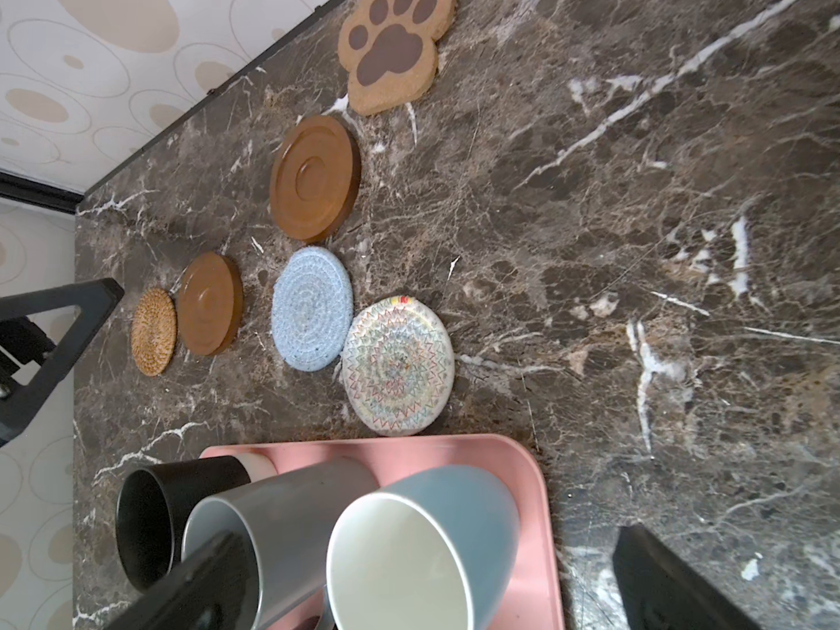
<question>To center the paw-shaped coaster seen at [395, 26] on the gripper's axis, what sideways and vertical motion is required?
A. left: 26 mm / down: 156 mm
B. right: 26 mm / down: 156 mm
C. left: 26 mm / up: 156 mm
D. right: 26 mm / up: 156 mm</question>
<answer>C</answer>
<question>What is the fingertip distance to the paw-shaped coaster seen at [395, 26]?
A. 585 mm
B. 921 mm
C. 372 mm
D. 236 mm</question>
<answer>C</answer>
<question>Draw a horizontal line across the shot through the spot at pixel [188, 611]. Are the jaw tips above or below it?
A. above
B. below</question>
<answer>A</answer>
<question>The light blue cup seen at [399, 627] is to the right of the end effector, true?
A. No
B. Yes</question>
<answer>A</answer>
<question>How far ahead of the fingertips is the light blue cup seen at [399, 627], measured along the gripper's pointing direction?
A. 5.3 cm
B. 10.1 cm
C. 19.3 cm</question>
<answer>A</answer>
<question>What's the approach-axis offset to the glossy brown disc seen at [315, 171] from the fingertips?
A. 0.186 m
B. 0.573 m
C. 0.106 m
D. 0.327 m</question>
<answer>D</answer>
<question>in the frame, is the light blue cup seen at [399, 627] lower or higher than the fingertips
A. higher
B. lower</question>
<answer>B</answer>
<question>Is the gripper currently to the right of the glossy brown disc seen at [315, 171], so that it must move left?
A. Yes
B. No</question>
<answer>A</answer>
